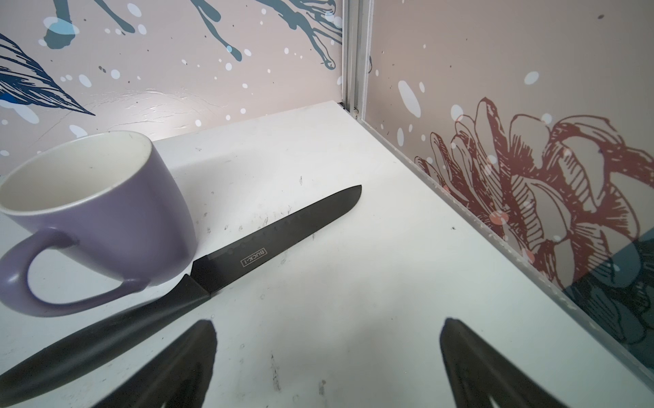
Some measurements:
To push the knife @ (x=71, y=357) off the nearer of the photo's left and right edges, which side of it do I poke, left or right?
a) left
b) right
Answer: b) right
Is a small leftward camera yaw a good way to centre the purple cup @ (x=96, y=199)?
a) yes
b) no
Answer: a) yes
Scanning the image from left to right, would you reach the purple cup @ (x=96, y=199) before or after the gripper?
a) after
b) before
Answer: b) before
